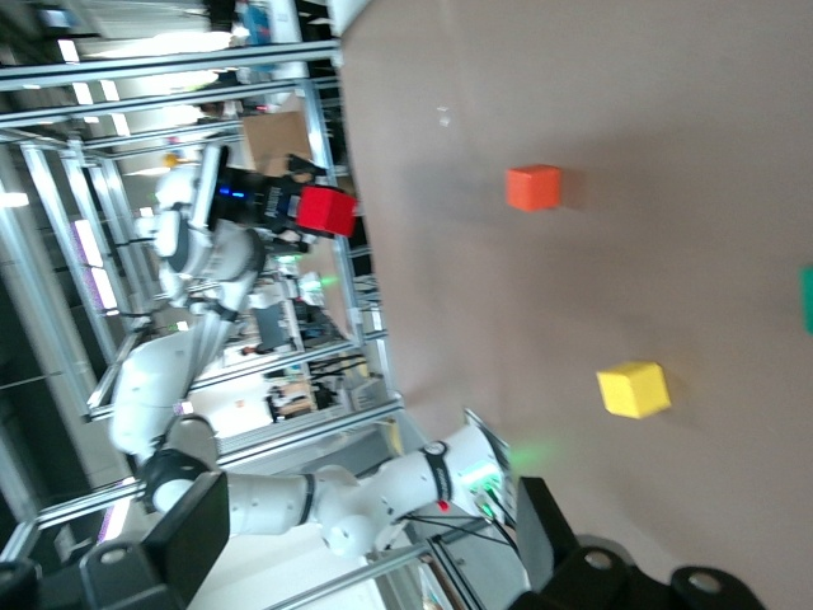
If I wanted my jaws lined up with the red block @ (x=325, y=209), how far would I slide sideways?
0.073m to the left
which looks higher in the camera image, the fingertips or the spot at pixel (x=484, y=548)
the fingertips
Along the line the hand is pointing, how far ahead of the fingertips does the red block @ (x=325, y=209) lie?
0.367m
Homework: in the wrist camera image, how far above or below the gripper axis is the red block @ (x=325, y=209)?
0.121m up
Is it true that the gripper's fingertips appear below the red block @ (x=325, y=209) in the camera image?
yes
